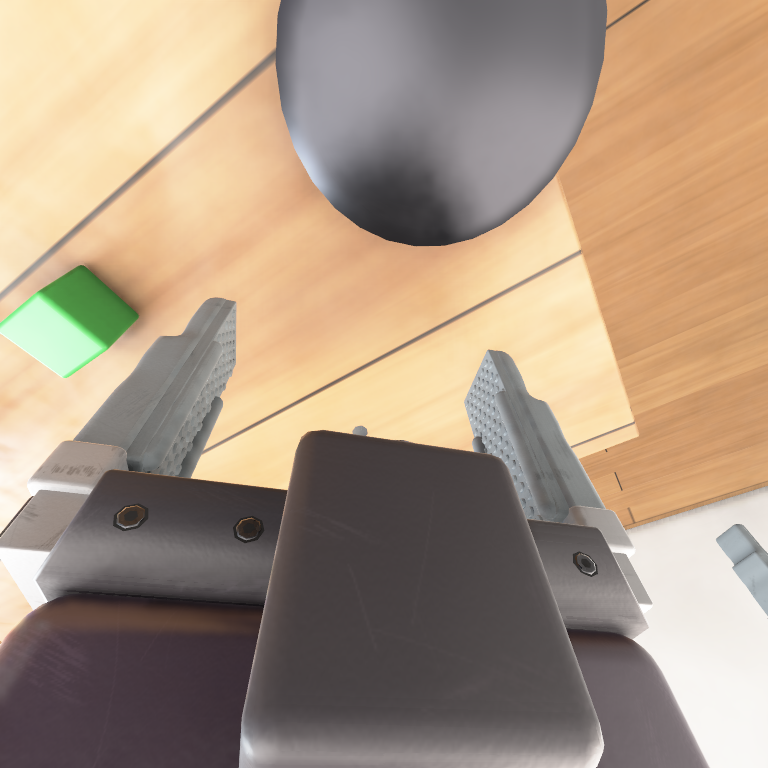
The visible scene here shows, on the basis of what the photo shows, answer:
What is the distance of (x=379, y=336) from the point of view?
197 mm

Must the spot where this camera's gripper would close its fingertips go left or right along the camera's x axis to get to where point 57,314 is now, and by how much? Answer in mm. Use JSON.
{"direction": "left", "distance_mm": 116}

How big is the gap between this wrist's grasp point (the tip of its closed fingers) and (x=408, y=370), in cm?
5.7

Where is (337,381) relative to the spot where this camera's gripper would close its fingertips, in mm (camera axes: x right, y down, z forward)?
(-16, 10, 55)

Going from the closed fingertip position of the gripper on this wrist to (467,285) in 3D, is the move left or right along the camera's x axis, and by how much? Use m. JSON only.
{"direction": "right", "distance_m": 0.047}

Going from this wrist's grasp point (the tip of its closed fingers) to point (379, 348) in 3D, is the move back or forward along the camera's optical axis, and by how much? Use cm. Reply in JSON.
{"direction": "forward", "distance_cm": 4.3}

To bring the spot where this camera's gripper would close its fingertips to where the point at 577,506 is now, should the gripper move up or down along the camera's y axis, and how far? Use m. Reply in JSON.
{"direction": "down", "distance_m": 0.041}

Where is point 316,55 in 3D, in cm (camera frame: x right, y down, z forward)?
(-1.8, -8.6, 10.4)

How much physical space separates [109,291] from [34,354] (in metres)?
0.038

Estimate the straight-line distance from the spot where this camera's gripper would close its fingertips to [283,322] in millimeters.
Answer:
54

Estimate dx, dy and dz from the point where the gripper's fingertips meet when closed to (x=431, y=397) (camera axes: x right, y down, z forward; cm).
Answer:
(3.5, 1.8, 6.3)

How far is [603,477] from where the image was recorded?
4.969 feet

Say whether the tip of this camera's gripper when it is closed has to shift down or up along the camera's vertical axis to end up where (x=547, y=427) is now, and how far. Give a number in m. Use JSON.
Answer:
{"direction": "down", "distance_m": 0.024}

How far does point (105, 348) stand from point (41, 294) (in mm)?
27

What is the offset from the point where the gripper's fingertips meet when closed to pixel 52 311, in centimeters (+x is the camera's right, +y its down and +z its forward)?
(-11.7, -1.7, -0.6)

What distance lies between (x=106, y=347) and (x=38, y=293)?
0.028 meters

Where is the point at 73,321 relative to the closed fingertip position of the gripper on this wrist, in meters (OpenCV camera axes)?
(-0.112, -0.013, -0.002)

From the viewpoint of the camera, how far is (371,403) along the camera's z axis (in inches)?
8.76

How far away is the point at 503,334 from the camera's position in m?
0.198

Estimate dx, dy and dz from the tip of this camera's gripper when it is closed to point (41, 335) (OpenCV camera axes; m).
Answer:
(-0.127, -0.008, 0.000)
